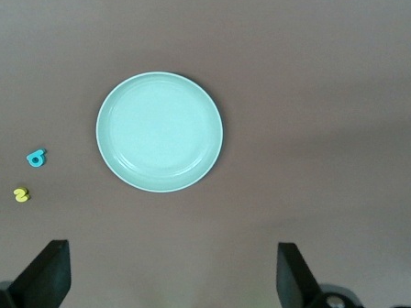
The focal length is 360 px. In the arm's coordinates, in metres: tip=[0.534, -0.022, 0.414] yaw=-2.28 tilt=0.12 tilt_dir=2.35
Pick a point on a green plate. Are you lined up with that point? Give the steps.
Green plate: pixel (159, 133)
Where the gripper would land: (193, 98)
Offset right in the picture ≈ -0.056 m
Offset up in the picture ≈ -0.058 m
Picture right, in the arm's axes = (cos(yaw), sin(yaw)) = (cos(-2.28), sin(-2.28)) = (-0.651, -0.759)
Picture up, in the arm's axes = (-sin(yaw), cos(yaw)) = (0.759, -0.651)
Move = offset right * picture right + offset up * picture up = -0.056 * (-0.651, -0.759) + (-0.058) * (0.759, -0.651) = (-0.008, 0.080) m
New position = tip + move = (0.534, -0.022) + (-0.008, 0.080) = (0.526, 0.058) m
Distance to move = sqrt((-0.008)^2 + 0.080^2) = 0.080 m
Lined up (within 0.02 m)? 0.080 >= 0.02, so no
